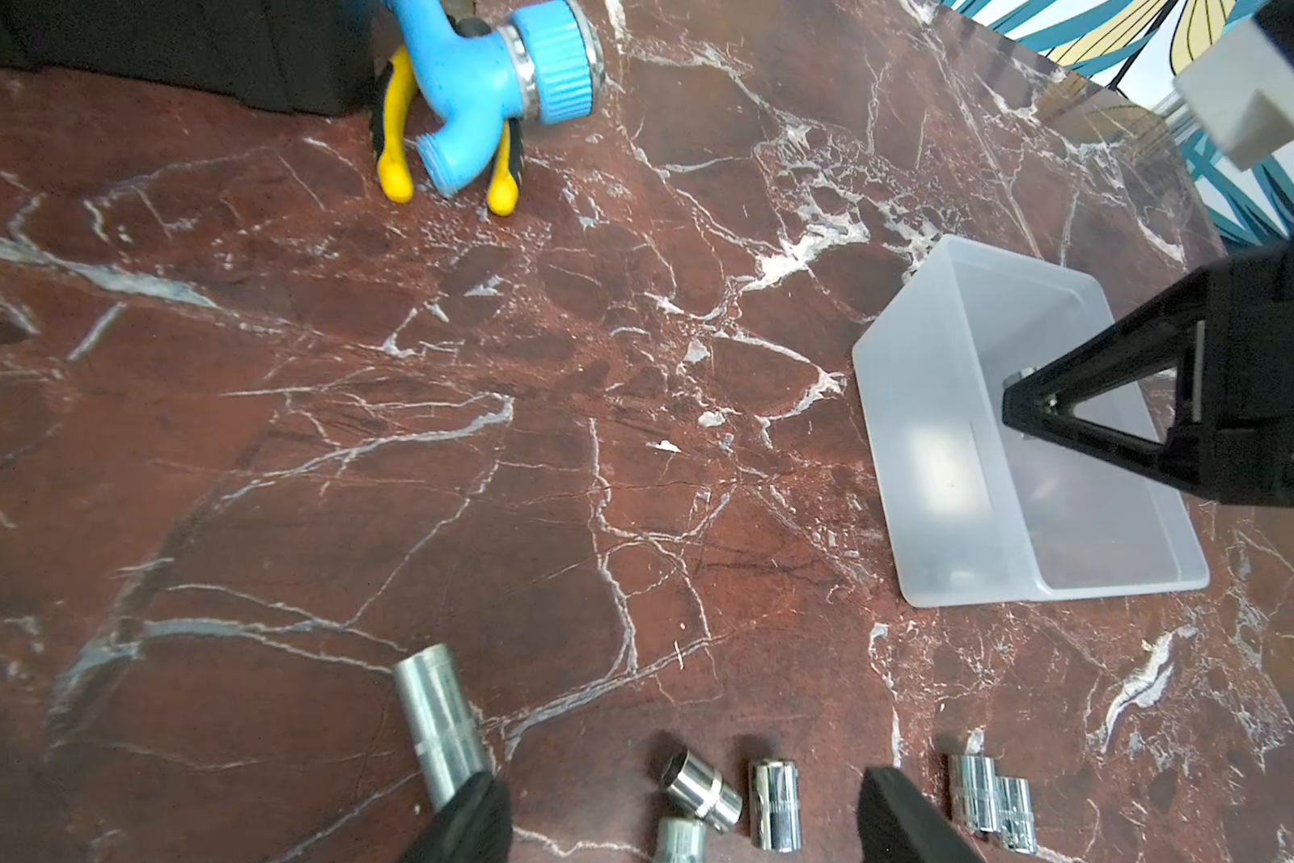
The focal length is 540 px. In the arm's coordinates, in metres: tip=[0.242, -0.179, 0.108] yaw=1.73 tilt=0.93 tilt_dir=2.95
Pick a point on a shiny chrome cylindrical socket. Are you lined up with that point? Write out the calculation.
Shiny chrome cylindrical socket: at (445, 733)
Where the gripper would land if lowered straight down: (558, 757)
Gap right in the picture ~ -0.036 m
Gap up in the picture ~ 0.007 m
Picture right, in the arm's axes = (cos(yaw), sin(yaw)) = (cos(1.73), sin(1.73)) = (-0.159, 0.987)
Picture up, in the arm's axes = (-sin(yaw), cos(yaw)) = (-0.987, -0.159)
Move = gap right * picture right + gap up * picture up = -0.036 * (-0.159, 0.987) + 0.007 * (-0.987, -0.159) = (-0.001, -0.037) m
Target = tip + move = (0.242, -0.179) + (-0.001, -0.037) = (0.241, -0.216) m
Length of the move = sqrt((-0.001)**2 + (-0.037)**2) = 0.037 m
Lined up (within 0.02 m)? 0.037 >= 0.02, so no
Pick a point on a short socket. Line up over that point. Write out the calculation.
Short socket: at (698, 790)
Where the gripper would land if lowered straight down: (558, 757)
Gap right in the picture ~ 0.043 m
Gap up in the picture ~ -0.010 m
Picture right, in the arm's axes = (cos(yaw), sin(yaw)) = (cos(1.73), sin(1.73)) = (-0.159, 0.987)
Picture up, in the arm's axes = (-sin(yaw), cos(yaw)) = (-0.987, -0.159)
Move = gap right * picture right + gap up * picture up = 0.043 * (-0.159, 0.987) + (-0.010) * (-0.987, -0.159) = (0.003, 0.044) m
Target = tip + move = (0.242, -0.179) + (0.003, 0.044) = (0.245, -0.135) m
Length of the move = sqrt(0.003**2 + 0.044**2) = 0.044 m
Lined up before the move (within 0.02 m)? 0.044 >= 0.02, so no
